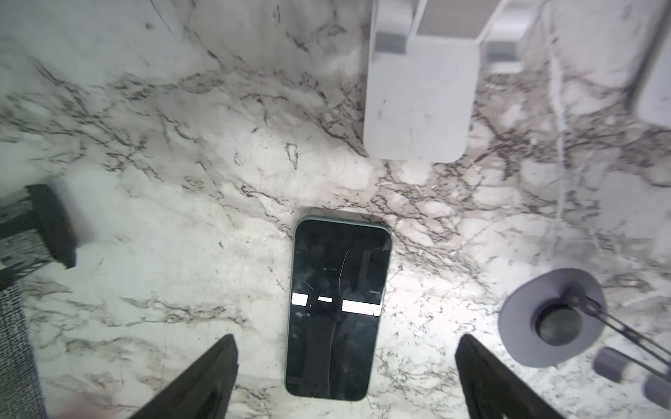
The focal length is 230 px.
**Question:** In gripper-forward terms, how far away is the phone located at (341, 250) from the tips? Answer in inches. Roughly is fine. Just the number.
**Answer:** 3

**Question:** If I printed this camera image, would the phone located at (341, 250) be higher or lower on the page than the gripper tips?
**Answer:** higher

